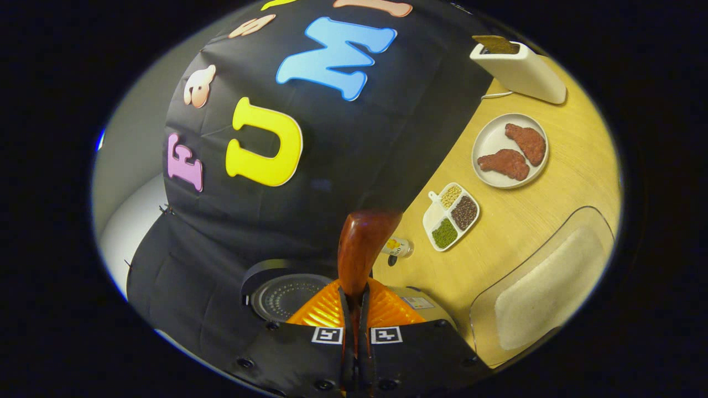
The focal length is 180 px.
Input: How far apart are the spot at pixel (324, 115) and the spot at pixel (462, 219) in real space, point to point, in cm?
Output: I get 52.2 centimetres.
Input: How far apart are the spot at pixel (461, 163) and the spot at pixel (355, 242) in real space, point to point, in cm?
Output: I get 51.1 centimetres.
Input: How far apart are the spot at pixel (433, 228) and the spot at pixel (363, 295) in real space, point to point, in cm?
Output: I get 41.7 centimetres.
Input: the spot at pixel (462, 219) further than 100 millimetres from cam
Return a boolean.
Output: true
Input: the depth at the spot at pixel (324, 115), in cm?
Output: Roughly 49.4 centimetres.
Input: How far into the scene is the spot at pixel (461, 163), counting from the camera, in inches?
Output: It's 17.9 inches away.
